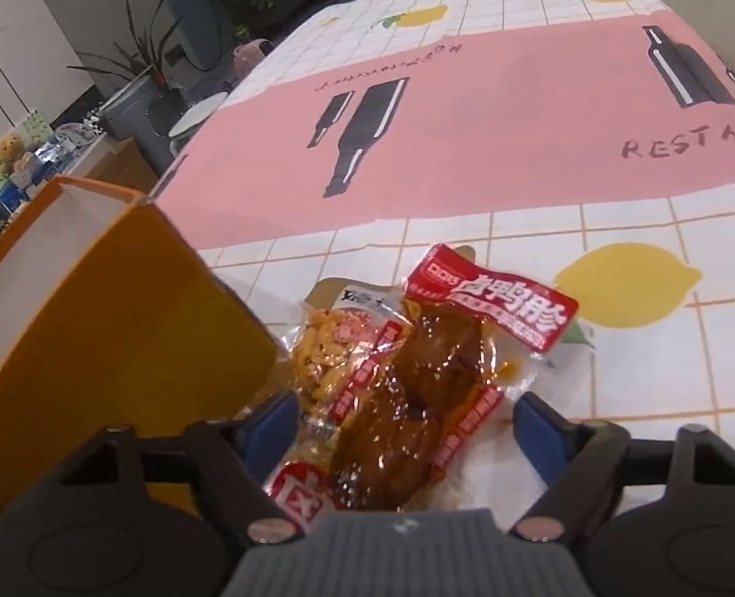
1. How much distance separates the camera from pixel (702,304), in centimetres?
Pixel (702,304) sits about 15.1 centimetres away.
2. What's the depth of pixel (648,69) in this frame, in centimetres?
26.5 centimetres from the camera.
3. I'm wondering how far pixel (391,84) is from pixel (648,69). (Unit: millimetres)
That's roughly 230 millimetres.
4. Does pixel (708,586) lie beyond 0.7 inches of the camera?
yep
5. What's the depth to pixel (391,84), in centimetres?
The camera is 39.4 centimetres from pixel (391,84).
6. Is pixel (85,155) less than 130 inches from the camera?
yep
